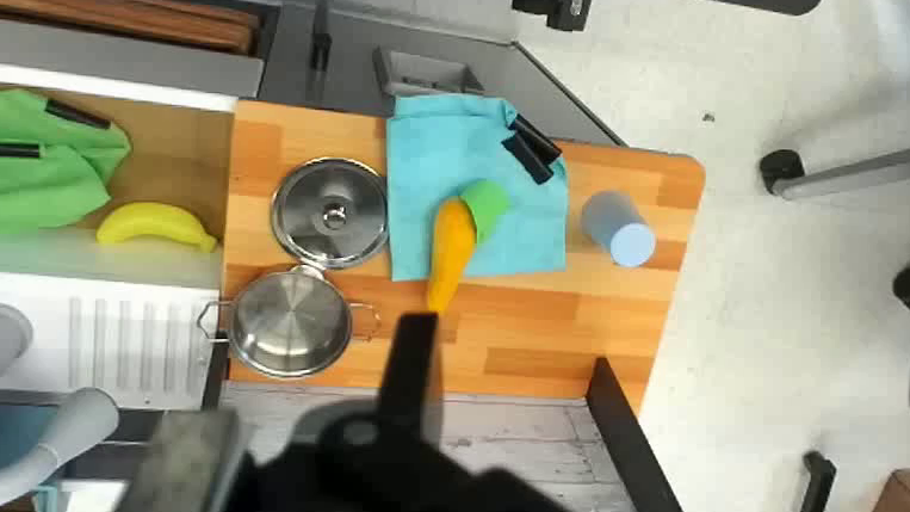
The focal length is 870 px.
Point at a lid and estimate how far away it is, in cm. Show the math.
Position in the image: (329, 197)
Edge pixels: (271, 215), (385, 211)
Size in pixels = sqrt((385 - 271)**2 + (215 - 211)**2) = 114 px
True size ~ 9.0 cm
Distance = focal length * true size / size in pixels = 870 * 9.0 / 114 = 68.7 cm
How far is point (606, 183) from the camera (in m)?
0.727
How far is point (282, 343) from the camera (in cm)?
71.8
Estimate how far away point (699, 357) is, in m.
1.553
